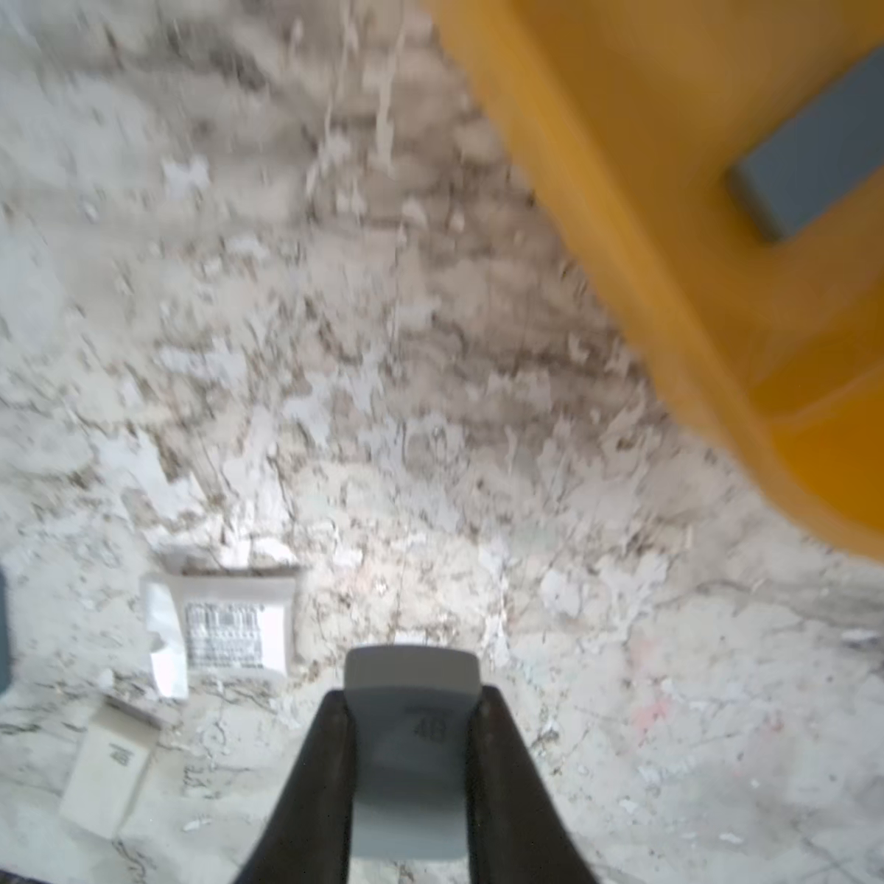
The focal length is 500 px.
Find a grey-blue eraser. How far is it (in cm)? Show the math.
Position in the image: (831, 141)
Edge pixels: (804, 105), (864, 180)
Size in pixels = sqrt((864 - 804)**2 + (180 - 105)**2) = 96 px
Physical size ~ 2.6 cm
Depth = focal length * physical size / size in pixels = 500 * 2.6 / 96 = 13.5 cm
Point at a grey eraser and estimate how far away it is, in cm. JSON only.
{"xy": [410, 758], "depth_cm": 8.8}
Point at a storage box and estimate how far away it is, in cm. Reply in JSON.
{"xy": [836, 384], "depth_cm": 15.2}
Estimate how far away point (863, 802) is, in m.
0.181
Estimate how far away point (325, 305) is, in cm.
16.0
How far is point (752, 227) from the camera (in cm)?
14.6
